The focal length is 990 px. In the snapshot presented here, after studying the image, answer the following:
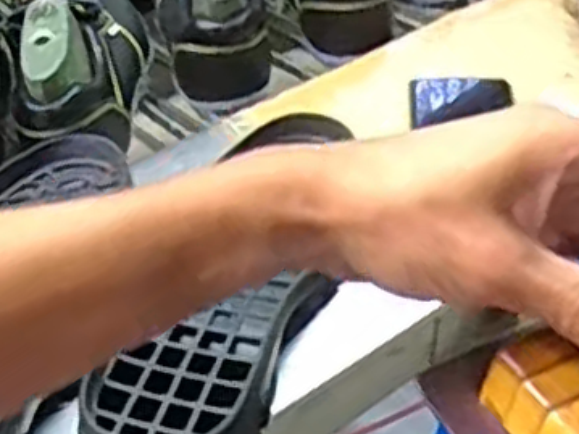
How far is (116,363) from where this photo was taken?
0.509 metres

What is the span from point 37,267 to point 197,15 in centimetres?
50.7

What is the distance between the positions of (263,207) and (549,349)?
0.382 ft

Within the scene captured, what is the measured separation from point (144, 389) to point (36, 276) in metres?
0.198

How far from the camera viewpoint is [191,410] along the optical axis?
0.489 meters

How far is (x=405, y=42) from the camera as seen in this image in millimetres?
819

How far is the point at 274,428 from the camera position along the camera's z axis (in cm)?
51.5

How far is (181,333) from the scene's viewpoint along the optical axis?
53.7cm

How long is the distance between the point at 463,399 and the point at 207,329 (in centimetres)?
18.7

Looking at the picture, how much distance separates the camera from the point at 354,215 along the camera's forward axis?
1.093ft

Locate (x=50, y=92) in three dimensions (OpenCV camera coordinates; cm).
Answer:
(-16.4, -8.5, 66.6)

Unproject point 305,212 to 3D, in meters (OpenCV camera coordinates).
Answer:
(0.005, -0.002, 0.333)

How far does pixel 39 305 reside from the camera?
0.312 metres

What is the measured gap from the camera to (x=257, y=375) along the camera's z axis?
0.496 metres

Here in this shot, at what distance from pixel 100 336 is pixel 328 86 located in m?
0.501

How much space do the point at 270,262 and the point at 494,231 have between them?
0.243 feet

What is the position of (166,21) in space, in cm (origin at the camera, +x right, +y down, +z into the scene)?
(-10.5, -16.7, 83.4)

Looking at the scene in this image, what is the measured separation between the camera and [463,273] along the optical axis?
33.1cm
